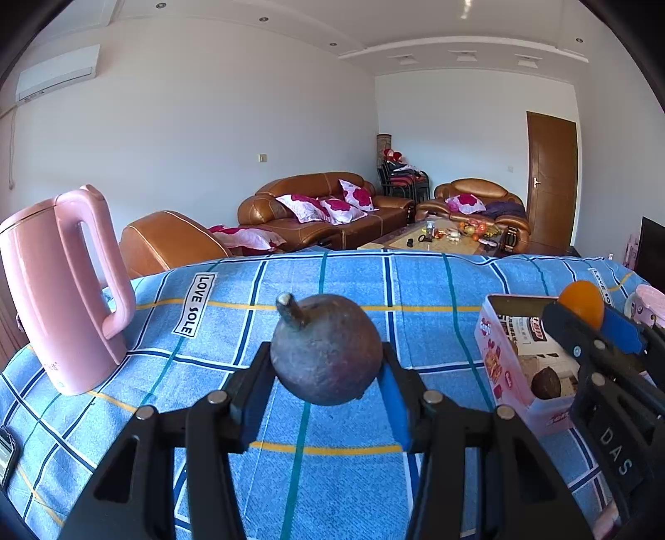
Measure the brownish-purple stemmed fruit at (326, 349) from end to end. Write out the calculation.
True size: about 4.4 cm
Edges: (271, 343), (382, 356)
Size in pixels = sqrt((382 - 271)^2 + (356 - 343)^2) = 112 px
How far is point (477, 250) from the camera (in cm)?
139.0
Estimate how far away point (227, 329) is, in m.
0.264
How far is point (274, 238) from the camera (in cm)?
149.9
